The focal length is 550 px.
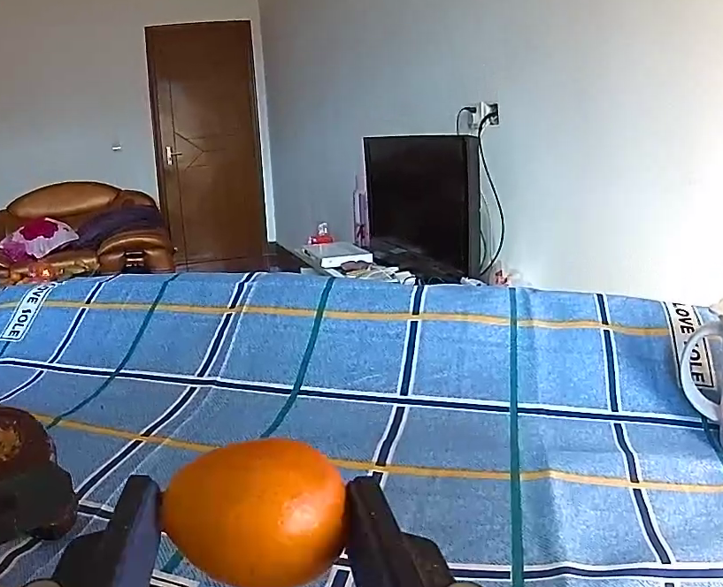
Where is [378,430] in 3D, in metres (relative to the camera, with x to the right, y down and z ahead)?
(0.012, 0.087, 0.344)

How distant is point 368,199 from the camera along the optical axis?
230.1cm

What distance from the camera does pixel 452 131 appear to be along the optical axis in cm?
195.6

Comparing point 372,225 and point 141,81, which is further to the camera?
point 141,81

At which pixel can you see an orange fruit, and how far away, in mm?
(256, 513), 96 mm

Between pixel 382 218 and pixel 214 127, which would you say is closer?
pixel 382 218

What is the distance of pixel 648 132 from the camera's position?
1.140m

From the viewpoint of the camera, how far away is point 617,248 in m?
1.308

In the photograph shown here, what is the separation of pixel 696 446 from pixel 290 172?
3.893 meters

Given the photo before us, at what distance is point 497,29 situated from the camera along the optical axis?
1578 millimetres

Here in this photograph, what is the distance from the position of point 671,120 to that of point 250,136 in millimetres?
3874

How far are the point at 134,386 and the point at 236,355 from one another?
0.086m

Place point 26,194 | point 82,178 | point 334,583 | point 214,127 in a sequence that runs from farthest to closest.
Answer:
point 214,127
point 82,178
point 26,194
point 334,583

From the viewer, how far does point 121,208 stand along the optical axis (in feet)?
11.615

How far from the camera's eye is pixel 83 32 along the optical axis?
11.898 ft

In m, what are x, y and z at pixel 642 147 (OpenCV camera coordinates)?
(0.698, -0.363, 1.169)

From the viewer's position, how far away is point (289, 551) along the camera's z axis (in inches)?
3.73

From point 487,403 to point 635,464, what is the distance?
11.5 cm
